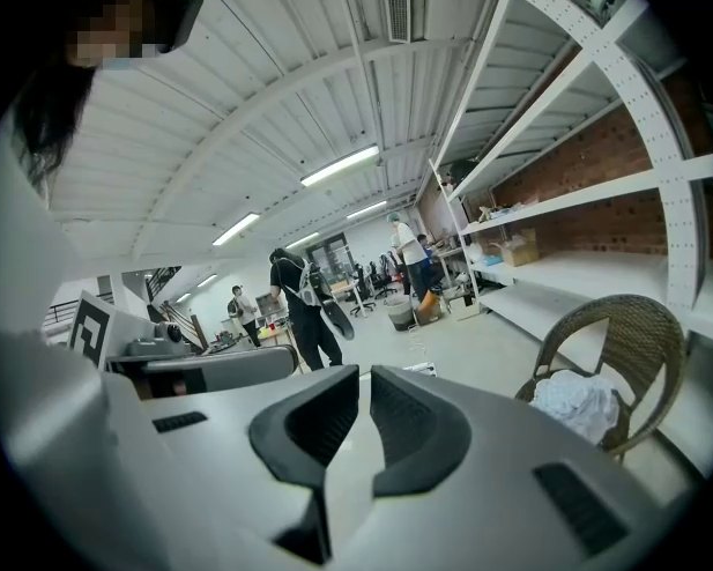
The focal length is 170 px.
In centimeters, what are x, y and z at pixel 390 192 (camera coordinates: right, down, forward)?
(95.9, -271.2, 463.3)

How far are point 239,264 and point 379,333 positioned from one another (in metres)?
4.333

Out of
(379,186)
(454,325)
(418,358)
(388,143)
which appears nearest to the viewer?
(418,358)

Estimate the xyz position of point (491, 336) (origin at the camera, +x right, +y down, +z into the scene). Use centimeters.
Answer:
(128.0, 49.8, 135.9)

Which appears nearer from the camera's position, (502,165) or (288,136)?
(502,165)

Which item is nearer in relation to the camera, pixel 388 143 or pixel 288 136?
pixel 288 136

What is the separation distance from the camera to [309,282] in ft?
5.316

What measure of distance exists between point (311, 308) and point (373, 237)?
12.310 feet

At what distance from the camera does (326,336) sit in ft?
5.894

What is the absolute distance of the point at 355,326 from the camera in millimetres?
3360

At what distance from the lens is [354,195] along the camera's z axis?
442.8 centimetres

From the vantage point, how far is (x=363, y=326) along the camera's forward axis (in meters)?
3.186

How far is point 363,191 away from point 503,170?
372.7 cm

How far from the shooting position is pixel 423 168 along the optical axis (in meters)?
3.825

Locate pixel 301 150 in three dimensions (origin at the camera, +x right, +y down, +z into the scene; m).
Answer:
(-0.829, -1.956, 2.103)

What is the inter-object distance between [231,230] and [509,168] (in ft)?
13.111

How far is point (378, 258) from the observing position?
493.1 centimetres

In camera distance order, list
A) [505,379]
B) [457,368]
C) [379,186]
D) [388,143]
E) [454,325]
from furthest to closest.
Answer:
[379,186] → [388,143] → [454,325] → [457,368] → [505,379]

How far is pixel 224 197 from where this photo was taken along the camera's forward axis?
2.311 m

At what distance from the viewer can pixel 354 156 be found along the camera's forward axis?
2.084 meters

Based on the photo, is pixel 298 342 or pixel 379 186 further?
pixel 379 186

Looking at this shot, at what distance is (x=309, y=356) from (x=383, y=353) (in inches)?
33.80

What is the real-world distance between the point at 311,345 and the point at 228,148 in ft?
8.257
